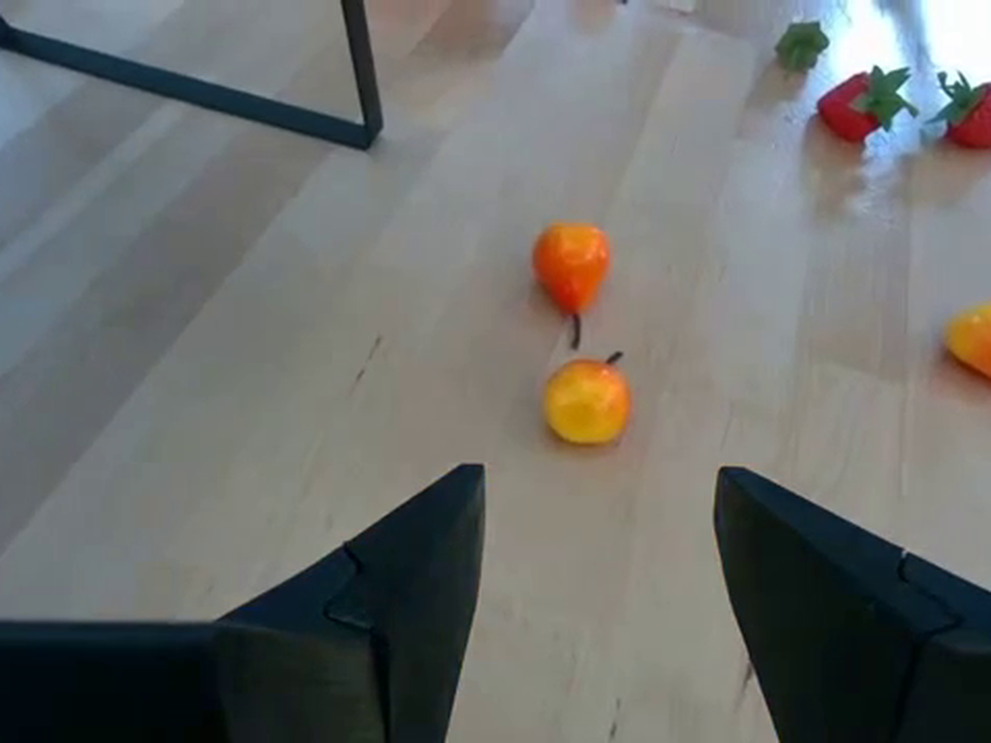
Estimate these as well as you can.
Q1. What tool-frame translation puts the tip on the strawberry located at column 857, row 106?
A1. right: 15.4 centimeters, up: 7.1 centimeters, forward: 27.2 centimeters

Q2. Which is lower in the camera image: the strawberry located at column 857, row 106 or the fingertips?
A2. the fingertips

